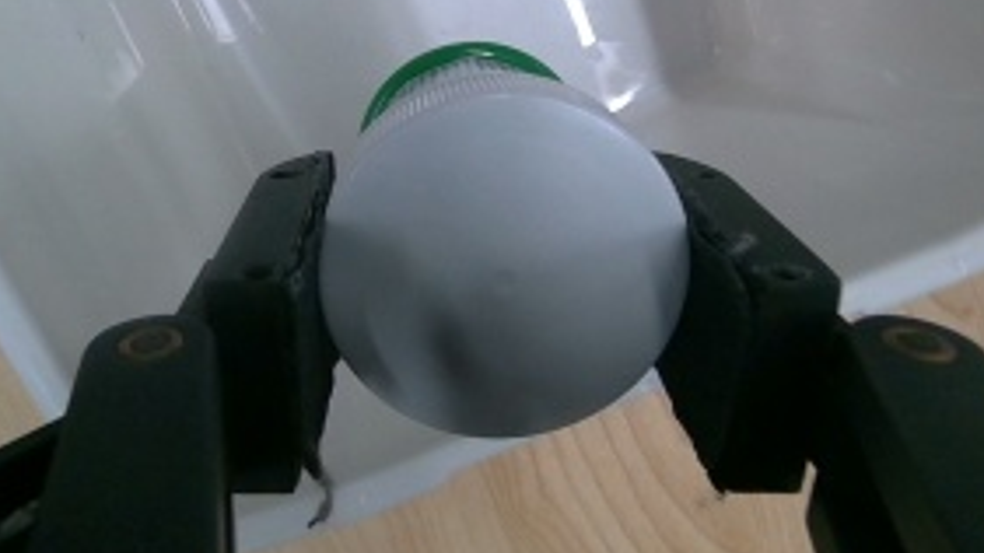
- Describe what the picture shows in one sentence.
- A black two-fingered gripper holds a round grey object with a green part behind it, above a shiny white tub-like container on a light wooden surface.
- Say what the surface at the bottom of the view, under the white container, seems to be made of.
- It seems to be made of light-coloured wood or a wood-look laminate.
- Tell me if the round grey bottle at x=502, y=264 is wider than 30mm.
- Yes.
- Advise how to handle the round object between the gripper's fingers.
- Keep a steady, gentle grip on both sides so it doesn't slip or get crushed.
